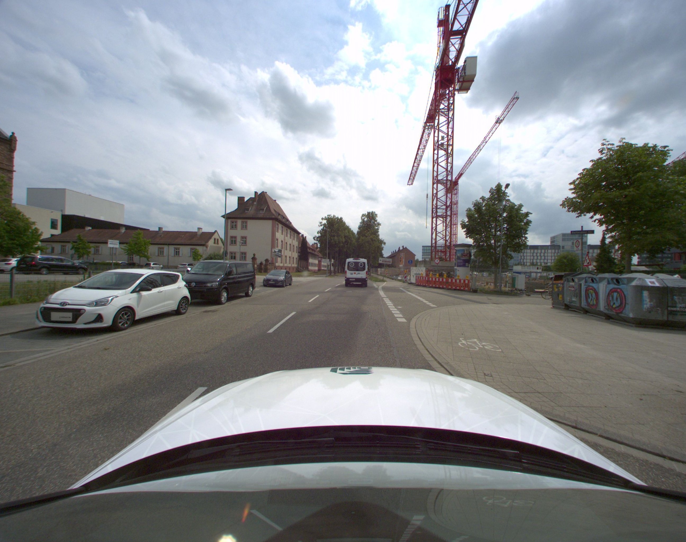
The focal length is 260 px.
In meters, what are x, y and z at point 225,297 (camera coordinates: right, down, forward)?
(-5.50, 1.26, 11.55)

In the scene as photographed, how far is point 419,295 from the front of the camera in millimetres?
15758

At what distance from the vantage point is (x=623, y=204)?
10.9 meters

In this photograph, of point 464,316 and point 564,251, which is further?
point 564,251

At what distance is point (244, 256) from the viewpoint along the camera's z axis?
56748mm

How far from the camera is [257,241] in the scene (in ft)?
178

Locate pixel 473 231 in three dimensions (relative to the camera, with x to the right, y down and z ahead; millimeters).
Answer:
(11181, -3361, 22808)

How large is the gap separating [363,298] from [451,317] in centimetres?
567

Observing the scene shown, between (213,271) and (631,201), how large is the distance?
63.9 ft

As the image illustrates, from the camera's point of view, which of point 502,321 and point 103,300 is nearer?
point 103,300

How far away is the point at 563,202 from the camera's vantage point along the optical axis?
1325 cm

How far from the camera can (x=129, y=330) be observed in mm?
6434

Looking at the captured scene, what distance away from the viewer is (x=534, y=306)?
41.7 feet

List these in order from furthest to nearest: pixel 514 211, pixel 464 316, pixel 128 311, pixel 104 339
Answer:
1. pixel 514 211
2. pixel 464 316
3. pixel 128 311
4. pixel 104 339

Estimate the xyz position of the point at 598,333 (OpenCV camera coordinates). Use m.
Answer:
(6.36, 1.60, 6.51)

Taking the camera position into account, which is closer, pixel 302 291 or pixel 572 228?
pixel 572 228

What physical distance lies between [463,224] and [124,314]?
23.8m

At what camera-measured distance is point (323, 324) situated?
7058 millimetres

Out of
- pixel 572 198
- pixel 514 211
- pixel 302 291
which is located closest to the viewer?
pixel 572 198

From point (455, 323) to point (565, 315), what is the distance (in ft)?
18.4

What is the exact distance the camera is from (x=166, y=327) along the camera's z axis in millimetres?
6803

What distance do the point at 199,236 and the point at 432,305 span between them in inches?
2314

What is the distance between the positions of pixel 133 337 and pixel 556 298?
659 inches
